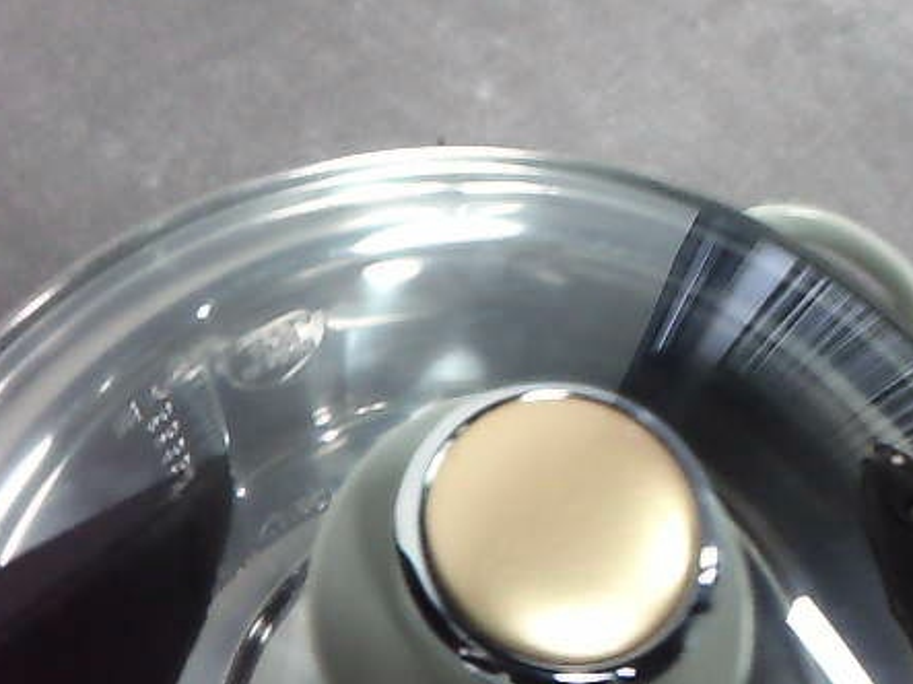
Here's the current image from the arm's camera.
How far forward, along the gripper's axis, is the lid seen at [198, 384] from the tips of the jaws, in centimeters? 7.8 cm
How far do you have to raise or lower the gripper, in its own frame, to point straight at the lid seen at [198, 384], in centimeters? down 2.3 cm
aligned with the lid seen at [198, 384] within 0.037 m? no
